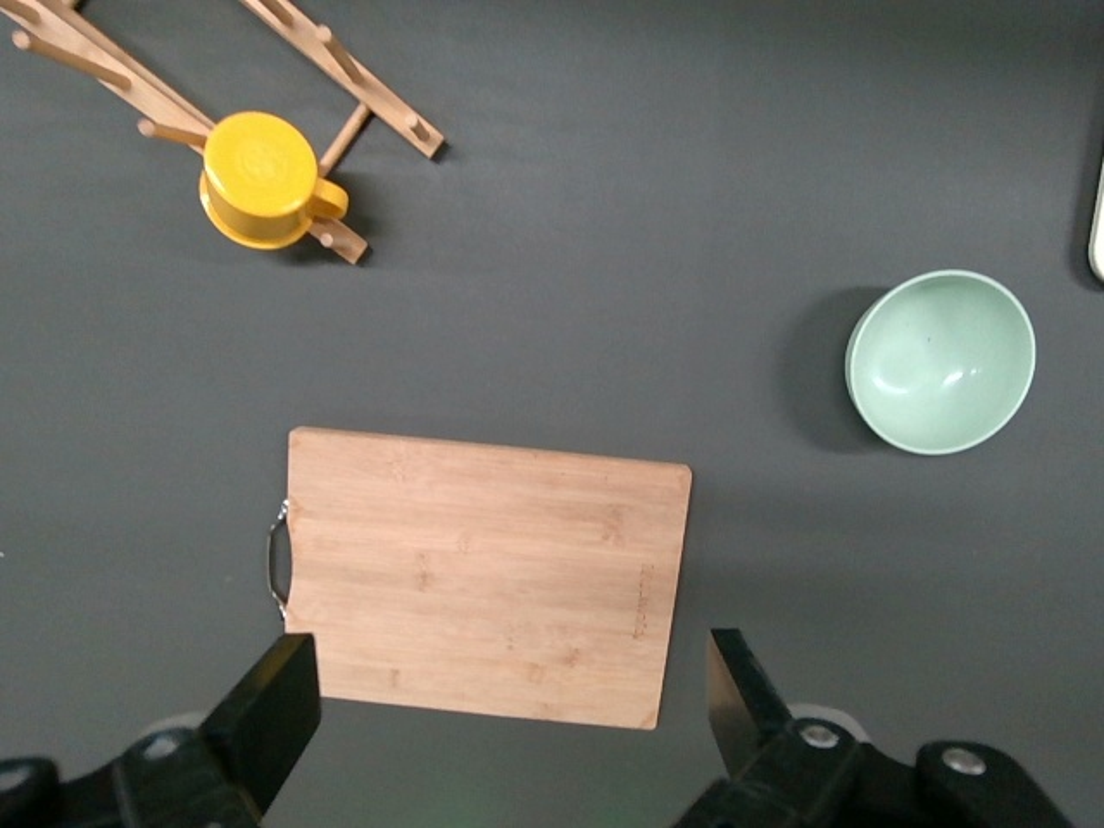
To tow the mint-green bowl at 940,352 closer to the centre of the photo, which side of it should the rope be tied to, left or right?
Left.
If the mint-green bowl at 940,352 were pushed directly toward the centre of the photo, which way would it move in the image, right or left?
Left.
